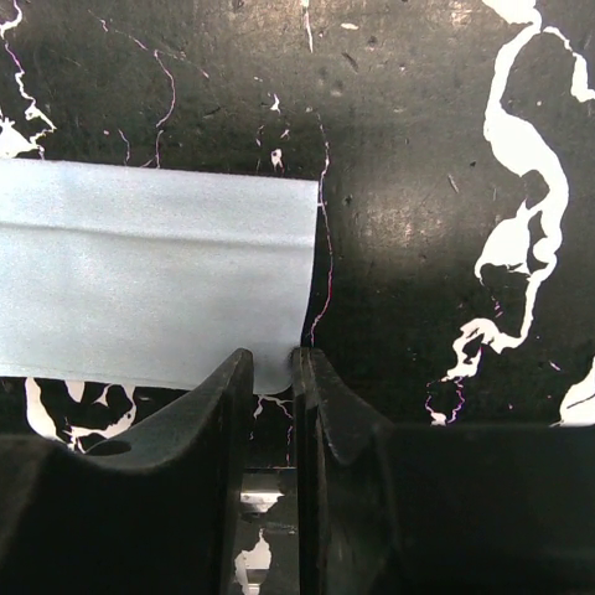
Question: how far till the fingertips are even with the cloth seen at (101, 274)
Answer in mm. Leave out the unit.
Answer: 15

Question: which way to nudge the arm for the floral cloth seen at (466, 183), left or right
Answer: Floral cloth not visible

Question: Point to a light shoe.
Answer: Light shoe not found

